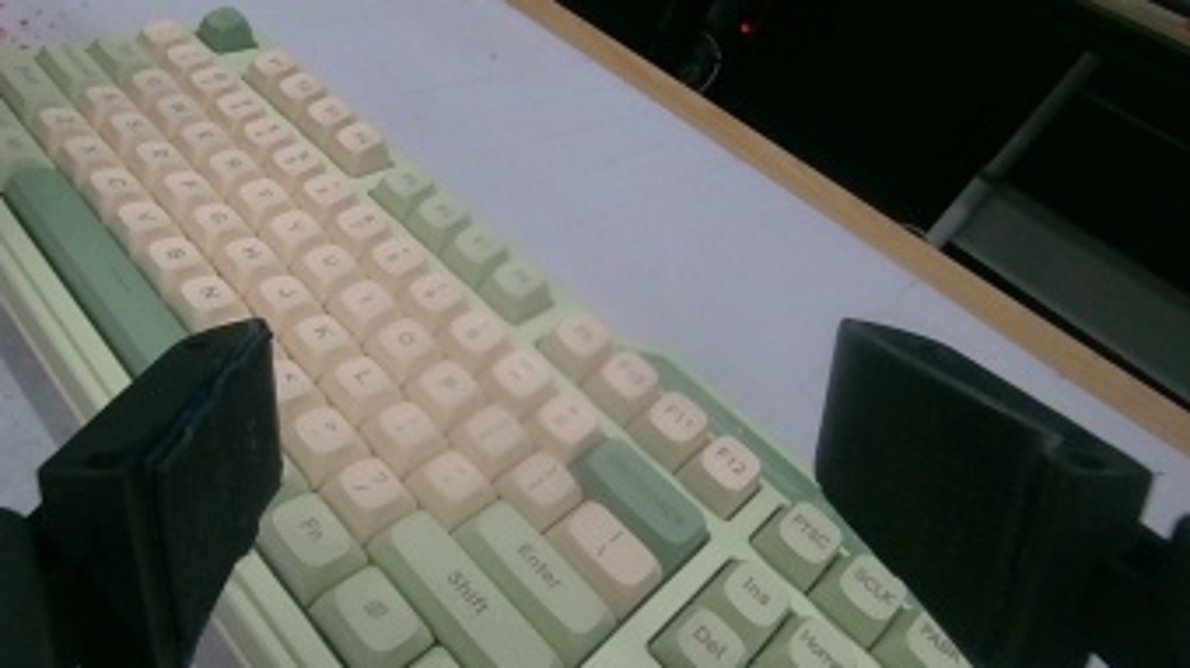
(1) How far from the wide green key at pixel [621, 477] is the keyboard at pixel [554, 578]?
[A] 0.022 m
[B] 0.036 m
Solution: B
(2) Estimate the actual length of the wide green key at pixel [621, 477].
[A] 0.036 m
[B] 0.010 m
[C] 0.016 m
[D] 0.024 m
Solution: A
(3) Depth to the wide green key at pixel [621, 477], please.
[A] 0.048 m
[B] 0.200 m
[C] 0.098 m
Solution: B
(4) Report the depth value at the keyboard.
[A] 0.070 m
[B] 0.178 m
[C] 0.112 m
[D] 0.283 m
Solution: B
